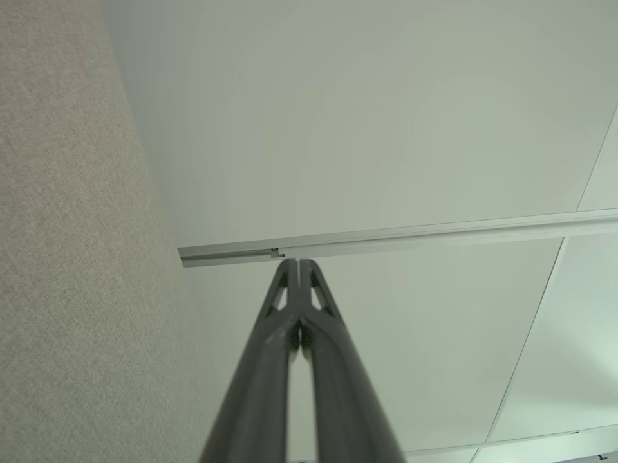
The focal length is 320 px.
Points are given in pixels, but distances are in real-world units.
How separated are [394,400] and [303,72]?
1093mm

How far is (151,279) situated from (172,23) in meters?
0.481

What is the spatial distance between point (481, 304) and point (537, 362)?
403 mm

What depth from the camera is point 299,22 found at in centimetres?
57.6

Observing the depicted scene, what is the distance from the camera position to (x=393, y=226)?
2.588 feet

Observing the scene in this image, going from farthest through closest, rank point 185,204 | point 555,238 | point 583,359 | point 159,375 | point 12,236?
point 583,359 > point 555,238 > point 185,204 > point 159,375 > point 12,236

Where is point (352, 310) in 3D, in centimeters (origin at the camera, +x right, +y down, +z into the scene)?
(12.7, 22.8, 90.9)

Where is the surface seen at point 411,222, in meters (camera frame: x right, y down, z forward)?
(0.254, -0.022, 0.787)

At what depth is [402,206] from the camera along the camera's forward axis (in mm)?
764

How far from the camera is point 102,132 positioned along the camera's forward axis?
281mm

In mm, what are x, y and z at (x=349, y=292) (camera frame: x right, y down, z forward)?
(116, 172, 883)

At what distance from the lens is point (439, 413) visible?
116.7 centimetres

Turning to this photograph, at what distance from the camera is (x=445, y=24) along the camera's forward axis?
23.31 inches

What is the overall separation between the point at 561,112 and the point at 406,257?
468mm

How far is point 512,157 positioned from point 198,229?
0.746m

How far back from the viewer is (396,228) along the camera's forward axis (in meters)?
0.793

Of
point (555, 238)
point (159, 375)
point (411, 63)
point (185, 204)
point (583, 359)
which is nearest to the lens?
point (159, 375)

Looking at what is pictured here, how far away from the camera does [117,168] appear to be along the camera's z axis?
300 mm

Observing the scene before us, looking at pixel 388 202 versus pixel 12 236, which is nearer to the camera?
pixel 12 236

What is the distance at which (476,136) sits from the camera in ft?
2.283

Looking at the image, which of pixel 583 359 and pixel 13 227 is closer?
pixel 13 227

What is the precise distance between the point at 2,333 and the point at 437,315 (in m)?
0.984

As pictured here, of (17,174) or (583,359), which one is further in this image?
(583,359)
